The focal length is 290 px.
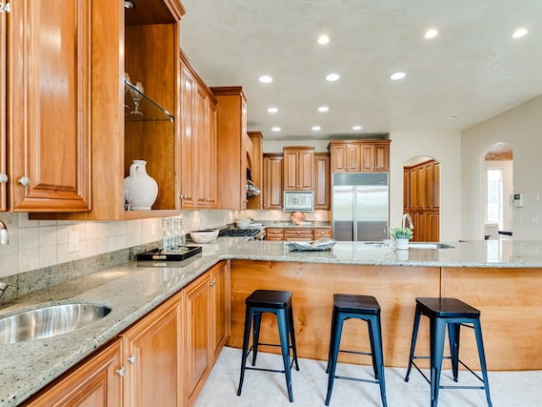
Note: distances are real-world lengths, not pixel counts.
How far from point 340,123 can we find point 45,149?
5.02 m

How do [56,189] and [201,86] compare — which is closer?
[56,189]

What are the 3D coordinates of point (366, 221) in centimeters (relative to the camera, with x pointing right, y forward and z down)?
(193, 588, 37)

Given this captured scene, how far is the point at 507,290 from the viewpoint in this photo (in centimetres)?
224

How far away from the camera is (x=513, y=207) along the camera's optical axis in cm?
453

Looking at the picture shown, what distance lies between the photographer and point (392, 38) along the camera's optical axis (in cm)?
268

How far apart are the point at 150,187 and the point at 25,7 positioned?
0.96 m

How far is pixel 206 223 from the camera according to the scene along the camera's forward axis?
416cm

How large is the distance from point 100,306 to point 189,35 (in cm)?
239

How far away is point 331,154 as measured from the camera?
621 centimetres

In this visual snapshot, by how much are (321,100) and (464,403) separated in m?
3.70

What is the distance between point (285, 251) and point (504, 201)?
9235 millimetres

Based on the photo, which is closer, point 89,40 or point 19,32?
point 19,32

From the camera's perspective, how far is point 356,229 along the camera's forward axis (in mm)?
5897

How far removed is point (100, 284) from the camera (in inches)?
60.0

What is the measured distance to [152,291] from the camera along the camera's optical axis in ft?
4.61

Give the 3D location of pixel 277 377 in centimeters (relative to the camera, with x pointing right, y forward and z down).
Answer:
(5, 220, 131)

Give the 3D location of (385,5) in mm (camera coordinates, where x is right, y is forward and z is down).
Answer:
(876, 2230, -1516)

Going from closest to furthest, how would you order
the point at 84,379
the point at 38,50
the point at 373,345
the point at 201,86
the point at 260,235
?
the point at 84,379
the point at 38,50
the point at 373,345
the point at 201,86
the point at 260,235

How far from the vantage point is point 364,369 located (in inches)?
91.0

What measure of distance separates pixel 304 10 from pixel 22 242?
94.2 inches

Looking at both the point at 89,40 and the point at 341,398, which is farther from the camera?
the point at 341,398

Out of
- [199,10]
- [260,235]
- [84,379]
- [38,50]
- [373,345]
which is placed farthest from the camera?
[260,235]
